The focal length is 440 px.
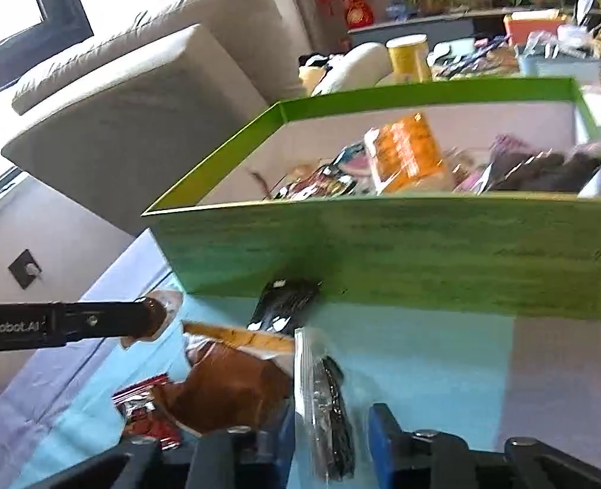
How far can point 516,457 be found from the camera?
7.3 cm

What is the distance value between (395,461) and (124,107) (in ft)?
2.135

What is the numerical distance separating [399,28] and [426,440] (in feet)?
7.972

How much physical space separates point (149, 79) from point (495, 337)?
1.769ft

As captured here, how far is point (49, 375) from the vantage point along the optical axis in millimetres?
287

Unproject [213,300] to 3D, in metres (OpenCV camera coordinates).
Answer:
(-0.060, 0.037, 0.296)

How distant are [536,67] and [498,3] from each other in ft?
5.453

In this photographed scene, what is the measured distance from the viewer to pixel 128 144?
2.300 ft

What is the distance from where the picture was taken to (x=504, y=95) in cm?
32.7

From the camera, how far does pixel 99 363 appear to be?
27.9cm

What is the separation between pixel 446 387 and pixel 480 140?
0.253 meters

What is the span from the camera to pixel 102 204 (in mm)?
934

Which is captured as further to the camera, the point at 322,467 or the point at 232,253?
the point at 232,253

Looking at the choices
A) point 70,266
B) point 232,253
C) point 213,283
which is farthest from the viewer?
point 70,266

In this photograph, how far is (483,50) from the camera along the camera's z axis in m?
0.899

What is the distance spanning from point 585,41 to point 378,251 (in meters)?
0.884

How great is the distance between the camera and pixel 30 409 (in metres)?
0.260

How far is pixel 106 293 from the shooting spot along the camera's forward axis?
14.23 inches

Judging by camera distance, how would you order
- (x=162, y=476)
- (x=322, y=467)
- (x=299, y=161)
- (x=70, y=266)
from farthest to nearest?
(x=70, y=266) > (x=299, y=161) > (x=322, y=467) > (x=162, y=476)

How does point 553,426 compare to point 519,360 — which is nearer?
point 553,426

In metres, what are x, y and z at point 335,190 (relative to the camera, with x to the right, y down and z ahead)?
(0.023, -0.036, 0.292)

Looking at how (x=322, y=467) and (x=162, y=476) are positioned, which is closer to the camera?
(x=162, y=476)

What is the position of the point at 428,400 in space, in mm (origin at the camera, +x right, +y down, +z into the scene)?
(56, 68, 179)
